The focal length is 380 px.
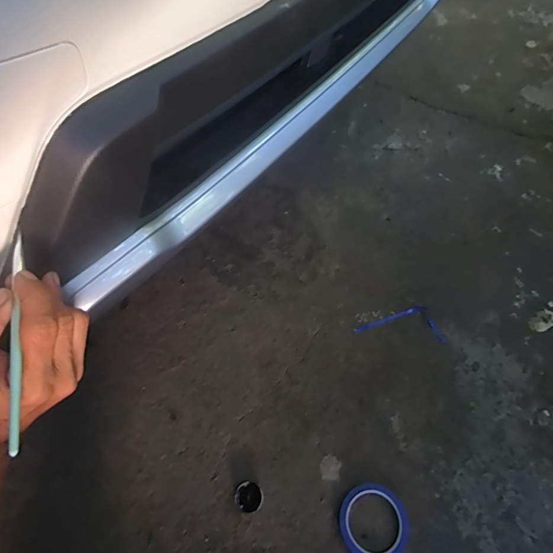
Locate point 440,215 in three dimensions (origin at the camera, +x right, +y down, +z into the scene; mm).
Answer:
(387, -145, 906)

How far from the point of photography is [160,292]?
764mm

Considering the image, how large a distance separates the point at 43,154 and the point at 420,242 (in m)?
0.773

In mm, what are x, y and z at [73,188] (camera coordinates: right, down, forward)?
(-144, -62, 272)

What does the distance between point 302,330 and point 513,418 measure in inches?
15.54

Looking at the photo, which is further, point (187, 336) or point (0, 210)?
point (187, 336)

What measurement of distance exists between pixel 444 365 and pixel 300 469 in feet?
1.061

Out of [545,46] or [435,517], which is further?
[545,46]

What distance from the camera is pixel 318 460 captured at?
61.6 cm

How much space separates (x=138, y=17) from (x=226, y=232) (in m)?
0.613

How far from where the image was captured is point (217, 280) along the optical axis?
2.577ft

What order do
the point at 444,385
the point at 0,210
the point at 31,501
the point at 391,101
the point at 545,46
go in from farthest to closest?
the point at 545,46 → the point at 391,101 → the point at 444,385 → the point at 31,501 → the point at 0,210

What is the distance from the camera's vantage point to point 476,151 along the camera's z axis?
103.3 centimetres

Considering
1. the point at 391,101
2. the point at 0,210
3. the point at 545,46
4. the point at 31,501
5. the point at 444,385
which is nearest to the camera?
the point at 0,210

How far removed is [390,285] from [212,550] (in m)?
0.561

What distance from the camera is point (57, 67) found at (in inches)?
8.65

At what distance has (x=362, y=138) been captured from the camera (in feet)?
3.438

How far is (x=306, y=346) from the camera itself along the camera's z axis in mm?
720

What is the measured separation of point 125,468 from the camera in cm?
59.3

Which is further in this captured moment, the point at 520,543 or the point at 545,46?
the point at 545,46

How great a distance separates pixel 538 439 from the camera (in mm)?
644

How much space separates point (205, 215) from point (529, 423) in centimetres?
64.8

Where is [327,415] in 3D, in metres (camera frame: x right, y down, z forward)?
(0.088, 0.238, 0.655)
